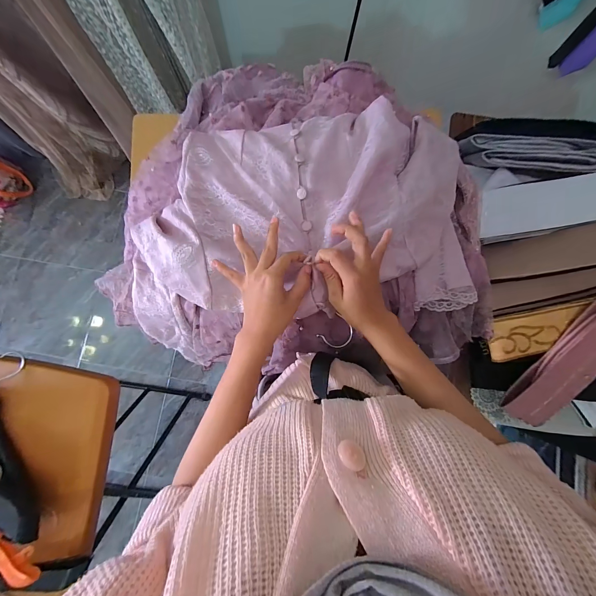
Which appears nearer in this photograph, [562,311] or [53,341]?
[562,311]

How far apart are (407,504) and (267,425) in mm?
110

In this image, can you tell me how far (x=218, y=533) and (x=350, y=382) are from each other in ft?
0.701

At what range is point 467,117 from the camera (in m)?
0.702

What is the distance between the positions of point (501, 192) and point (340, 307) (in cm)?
50.7

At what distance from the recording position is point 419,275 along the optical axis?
469 millimetres

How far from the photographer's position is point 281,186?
0.392 meters

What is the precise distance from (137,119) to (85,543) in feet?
2.699

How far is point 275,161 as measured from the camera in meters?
0.390

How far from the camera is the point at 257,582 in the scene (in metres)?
0.137

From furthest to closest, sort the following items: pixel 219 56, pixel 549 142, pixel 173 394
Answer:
pixel 173 394 → pixel 219 56 → pixel 549 142

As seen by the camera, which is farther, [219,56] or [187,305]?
[219,56]

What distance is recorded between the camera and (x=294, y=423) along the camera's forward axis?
0.218 m

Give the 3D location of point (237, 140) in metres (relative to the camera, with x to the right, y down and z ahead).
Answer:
(-0.089, -0.230, 0.411)

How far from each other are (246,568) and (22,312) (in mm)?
1777

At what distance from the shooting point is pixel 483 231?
612 millimetres

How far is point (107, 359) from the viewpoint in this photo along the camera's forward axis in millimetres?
1248

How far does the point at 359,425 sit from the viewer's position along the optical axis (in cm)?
20.8

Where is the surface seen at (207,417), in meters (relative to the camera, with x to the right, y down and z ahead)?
(-0.107, 0.141, 0.334)

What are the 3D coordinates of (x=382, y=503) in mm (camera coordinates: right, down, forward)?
(49, 119, 163)

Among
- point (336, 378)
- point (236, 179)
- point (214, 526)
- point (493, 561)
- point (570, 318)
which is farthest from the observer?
point (570, 318)

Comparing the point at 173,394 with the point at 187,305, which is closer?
the point at 187,305

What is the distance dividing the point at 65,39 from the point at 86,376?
994 mm
